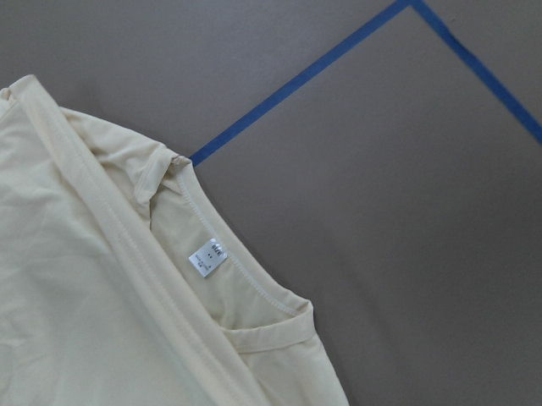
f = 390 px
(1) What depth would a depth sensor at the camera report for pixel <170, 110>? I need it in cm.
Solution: roughly 34.2 centimeters
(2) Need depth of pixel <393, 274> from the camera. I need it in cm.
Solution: roughly 29.5 centimeters
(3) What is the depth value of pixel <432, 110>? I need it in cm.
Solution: roughly 30.5 centimeters
